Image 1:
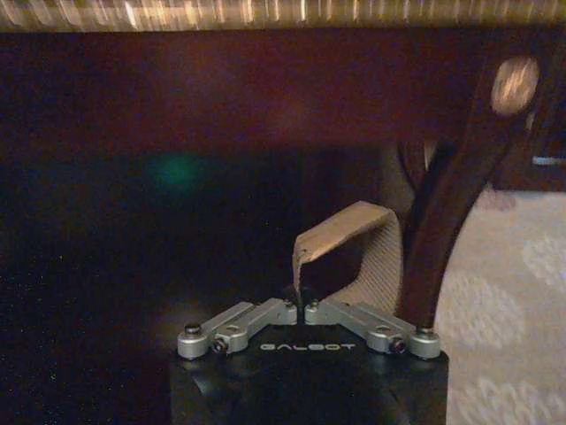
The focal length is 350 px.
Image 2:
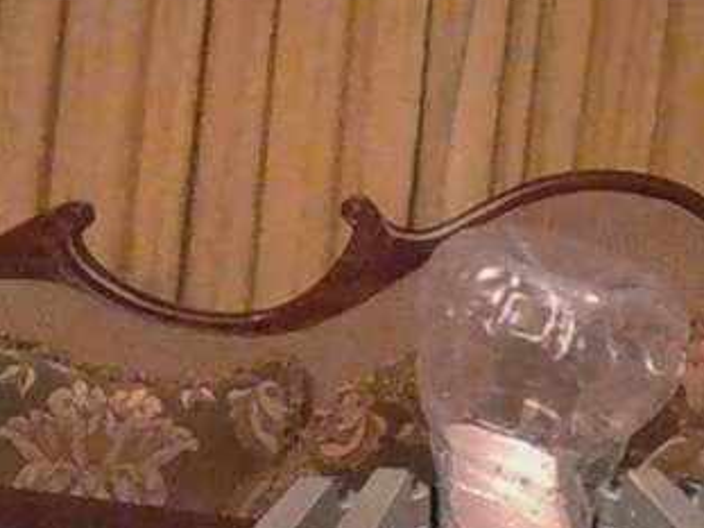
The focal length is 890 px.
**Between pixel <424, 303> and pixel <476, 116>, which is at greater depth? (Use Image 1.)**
Pixel <424, 303>

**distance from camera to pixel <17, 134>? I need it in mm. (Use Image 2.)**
2368 mm

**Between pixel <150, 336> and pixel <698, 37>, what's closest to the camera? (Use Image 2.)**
Pixel <150, 336>

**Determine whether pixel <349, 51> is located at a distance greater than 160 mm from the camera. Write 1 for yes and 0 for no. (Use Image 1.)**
1

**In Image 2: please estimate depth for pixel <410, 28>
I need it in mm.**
2197 mm

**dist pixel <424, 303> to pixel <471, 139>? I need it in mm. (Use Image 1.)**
273 mm

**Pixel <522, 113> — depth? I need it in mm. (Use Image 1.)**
341 mm

